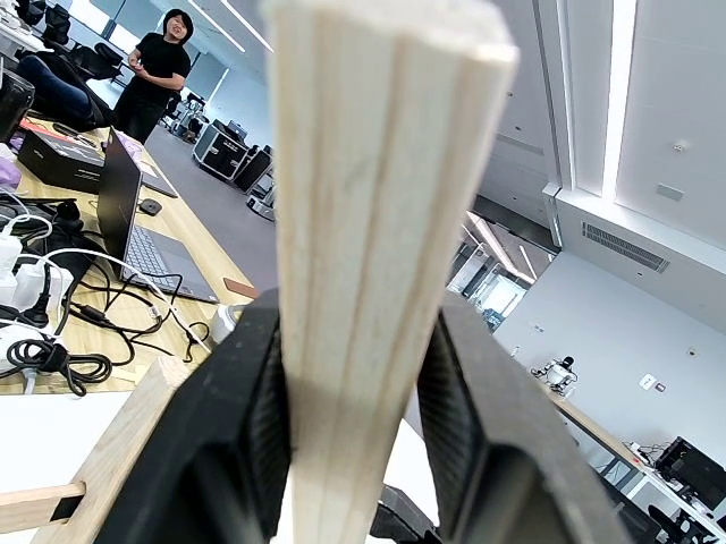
Input: How far into the scene is pixel [93, 407], counting from the camera, in inches? Answer in JSON.
Output: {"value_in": 17.6}
Input: Is pixel [300, 40] nearer to the camera than pixel [51, 430], or the other way round? Answer in JSON.
Output: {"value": "pixel [300, 40]"}
Input: At what distance from the camera does pixel [58, 341] appear, in inches? Answer in JSON.
Output: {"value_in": 18.3}
Input: In this picture, how far from the camera is pixel [376, 498], in inches? Answer in JSON.
Output: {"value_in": 3.5}
Input: Between pixel [77, 136] and pixel [479, 88], which is nearer the lens? Answer in JSON.
Output: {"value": "pixel [479, 88]"}
Input: What's the distance between pixel [77, 136] and pixel [300, 40], in inches? Answer in JSON.
Output: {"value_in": 72.1}
